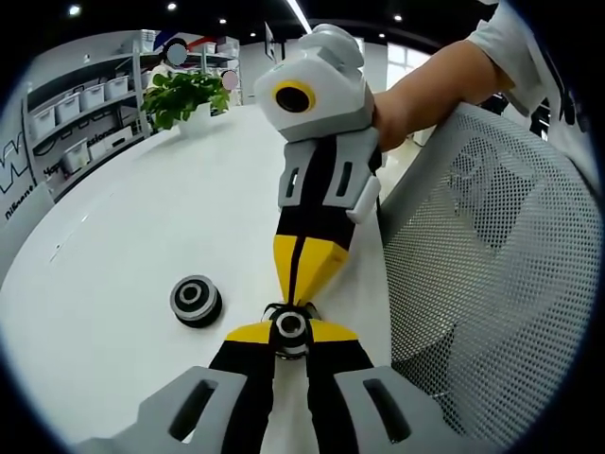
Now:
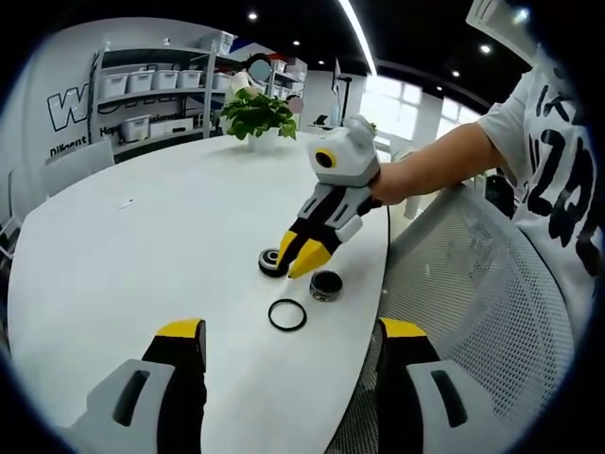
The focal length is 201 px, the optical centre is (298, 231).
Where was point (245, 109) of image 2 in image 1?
[165, 94]
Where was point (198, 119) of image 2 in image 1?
[136, 125]
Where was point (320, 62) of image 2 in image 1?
[252, 35]
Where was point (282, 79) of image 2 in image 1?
[215, 61]
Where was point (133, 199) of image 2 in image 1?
[61, 243]
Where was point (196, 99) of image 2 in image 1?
[129, 106]
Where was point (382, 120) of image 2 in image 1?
hidden
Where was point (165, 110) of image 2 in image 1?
[102, 127]
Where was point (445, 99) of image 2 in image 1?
[390, 45]
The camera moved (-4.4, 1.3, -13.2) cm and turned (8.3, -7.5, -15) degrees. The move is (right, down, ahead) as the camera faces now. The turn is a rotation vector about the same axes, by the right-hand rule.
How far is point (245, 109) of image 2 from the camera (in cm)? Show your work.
Same point in image 1: (165, 94)
Lens distortion: too large to triangulate
Depth ≈ 70.2 cm
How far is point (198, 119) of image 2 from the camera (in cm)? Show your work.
Same point in image 1: (136, 125)
Lens distortion: too large to triangulate
Depth ≈ 215.7 cm
